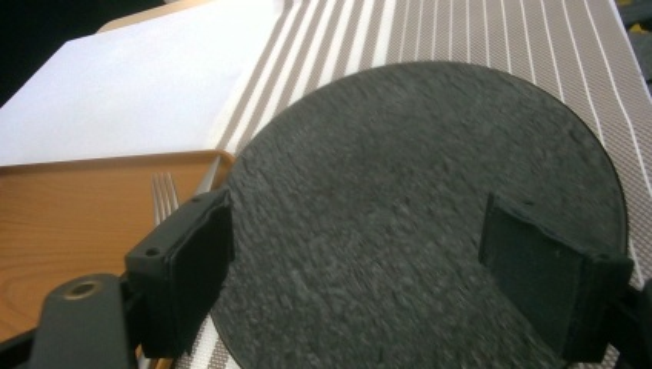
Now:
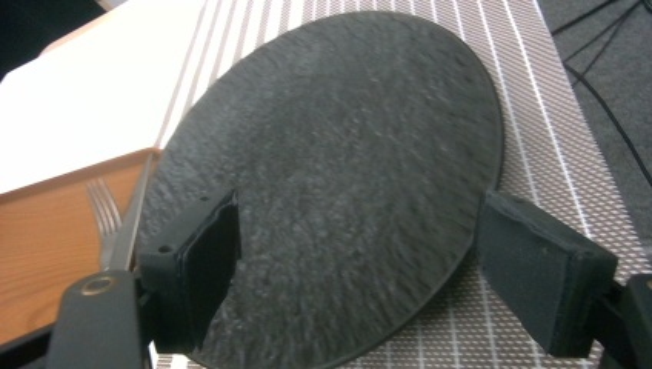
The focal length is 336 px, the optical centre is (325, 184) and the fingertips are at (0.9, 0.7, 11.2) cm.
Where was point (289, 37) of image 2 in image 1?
[383, 72]
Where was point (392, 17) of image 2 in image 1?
[499, 76]
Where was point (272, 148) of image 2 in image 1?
[353, 179]
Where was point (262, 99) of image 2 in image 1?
[345, 126]
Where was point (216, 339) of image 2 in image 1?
out of view
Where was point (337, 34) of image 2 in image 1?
[436, 80]
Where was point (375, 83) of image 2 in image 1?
[473, 137]
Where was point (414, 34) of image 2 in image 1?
[521, 97]
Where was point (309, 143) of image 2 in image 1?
[395, 183]
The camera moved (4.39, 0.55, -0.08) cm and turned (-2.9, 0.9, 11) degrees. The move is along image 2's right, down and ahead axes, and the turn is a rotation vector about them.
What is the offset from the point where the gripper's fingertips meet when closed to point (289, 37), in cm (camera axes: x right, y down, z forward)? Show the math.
In image 1: (383, 72)
Lens distortion: small
With the camera's turn undone = (383, 72) rotated by (2.9, -0.9, -11) degrees = (354, 44)
Shift in x = 354 - 289 = 65 px
Pixels from centre = 354 - 325 = 29 px
Depth = (focal length × move right - pixels from centre × move ahead) / shift = (336 × 4.39 - 29 × (-0.08)) / 65 = (1475.04 - (-2.32)) / 65 = 1477.36 / 65 = 22.7 cm
Right of the camera = (x - centre x) × depth / focal length = (289 - 325) × 22.7 / 336 = -2.4 cm
Down from the camera = (y - centre y) × depth / focal length = (37 - 184) × 22.7 / 336 = -9.9 cm
From the fingertips = (right, down, depth) - fingertips = (-2.4, -9.9, 22.7) - (0.9, 0.7, 11.2) = (-3.3, -10.6, 11.5) cm
Is that point where the fingertips would close? no
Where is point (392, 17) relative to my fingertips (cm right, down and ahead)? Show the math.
In image 1: (499, 76)
Lens distortion: small
With the camera's turn undone = (499, 76) rotated by (2.9, -0.9, -11) degrees = (470, 27)
Shift in x = 470 - 392 = 78 px
Pixels from centre = 470 - 325 = 145 px
Depth = (focal length × move right - pixels from centre × move ahead) / shift = (336 × 4.39 - 145 × (-0.08)) / 78 = (1475.04 - (-11.6)) / 78 = 1486.64 / 78 = 19.1 cm
Right of the camera = (x - centre x) × depth / focal length = (392 - 325) × 19.1 / 336 = 3.8 cm
Down from the camera = (y - centre y) × depth / focal length = (17 - 184) × 19.1 / 336 = -9.5 cm
From the fingertips = (right, down, depth) - fingertips = (3.8, -9.5, 19.1) - (0.9, 0.7, 11.2) = (2.9, -10.2, 7.9) cm
Is that point where the fingertips would close? no
